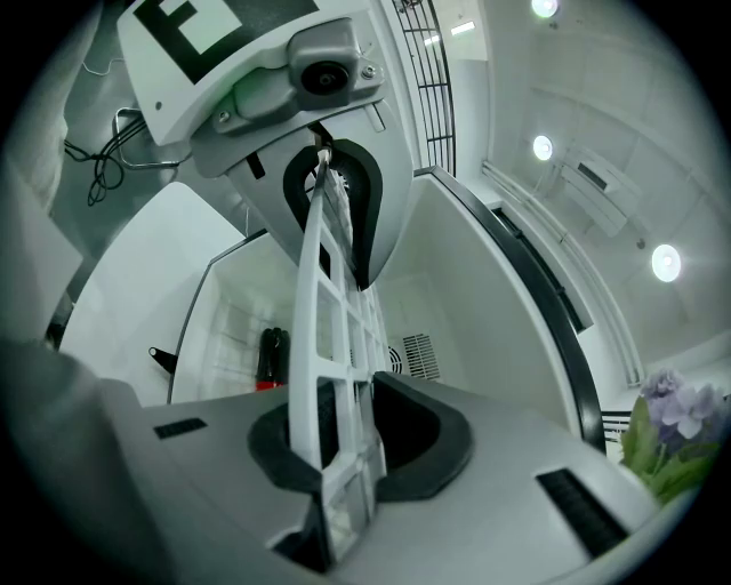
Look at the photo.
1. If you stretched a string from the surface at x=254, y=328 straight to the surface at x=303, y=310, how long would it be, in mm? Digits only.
358
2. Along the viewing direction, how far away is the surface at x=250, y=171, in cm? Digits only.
6.9
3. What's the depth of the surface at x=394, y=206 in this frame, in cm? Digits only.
9.4
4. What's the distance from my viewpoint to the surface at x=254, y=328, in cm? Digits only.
33.6
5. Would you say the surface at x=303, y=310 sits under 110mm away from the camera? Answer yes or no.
Yes
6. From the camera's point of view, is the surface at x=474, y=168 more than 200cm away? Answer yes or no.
Yes
